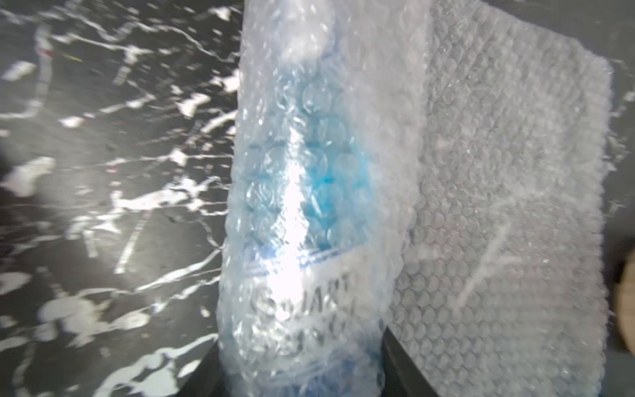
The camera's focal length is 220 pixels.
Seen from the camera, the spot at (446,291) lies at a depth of 6 in.
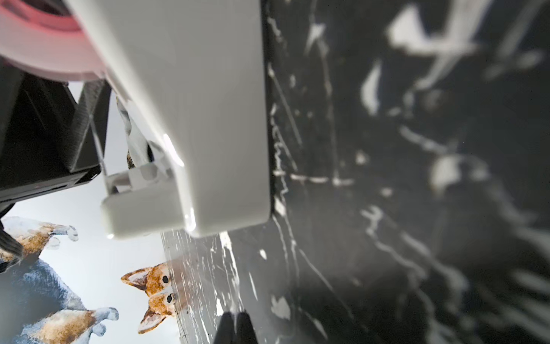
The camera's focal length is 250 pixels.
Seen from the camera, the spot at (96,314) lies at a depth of 20 in.
